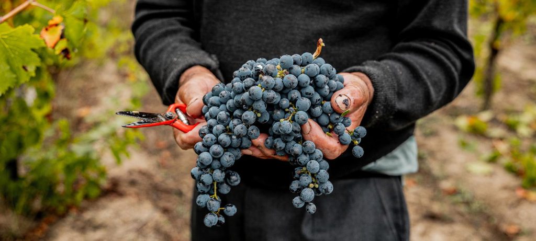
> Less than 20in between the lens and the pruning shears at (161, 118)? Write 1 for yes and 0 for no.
0
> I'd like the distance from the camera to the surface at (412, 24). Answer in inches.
~32.0in.
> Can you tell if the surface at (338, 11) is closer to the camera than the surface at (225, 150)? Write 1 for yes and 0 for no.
0
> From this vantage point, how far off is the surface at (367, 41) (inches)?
~33.2in.
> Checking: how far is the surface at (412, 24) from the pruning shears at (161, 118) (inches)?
~16.2in.
